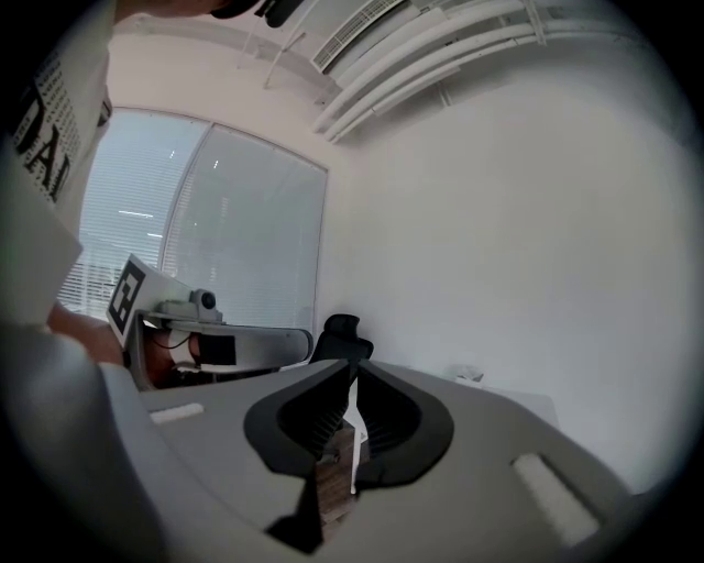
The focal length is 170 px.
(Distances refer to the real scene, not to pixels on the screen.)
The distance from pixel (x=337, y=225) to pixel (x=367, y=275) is 0.57 metres.
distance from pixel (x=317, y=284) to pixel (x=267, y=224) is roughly 0.61 metres
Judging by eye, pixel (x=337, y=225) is 1.51 metres from the camera.
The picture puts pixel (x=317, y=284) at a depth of 1.38 metres.
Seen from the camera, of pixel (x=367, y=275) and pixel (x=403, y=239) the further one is pixel (x=367, y=275).
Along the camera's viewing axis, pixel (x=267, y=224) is 1.12 metres out.
